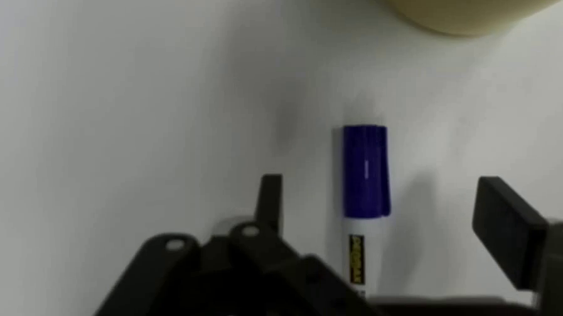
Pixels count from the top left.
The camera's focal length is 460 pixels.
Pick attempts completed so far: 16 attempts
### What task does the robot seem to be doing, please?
Grasping a marker

### From this vantage point, how far off is the blue cap located at x=364, y=170? Reply in plain English.
The blue cap located at x=364, y=170 lies at roughly 18.4 centimeters from the camera.

### does the spot at pixel x=234, y=74 exceed 15 centimeters in distance from the camera
(yes/no)
yes

### Give me the depth of the blue marker located at x=366, y=199. Reply in plain English.
The blue marker located at x=366, y=199 has a depth from the camera of 18.3 centimeters.

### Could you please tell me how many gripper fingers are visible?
Two fingers

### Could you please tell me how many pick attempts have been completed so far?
So far, 16 attempts have been completed.

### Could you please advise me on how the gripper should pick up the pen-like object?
Close the fingers gently on its two long sides, keeping it centred between them.

### Report the depth value at the black label located at x=356, y=259. Reply in plain English.
The picture puts the black label located at x=356, y=259 at a depth of 19.5 centimeters.

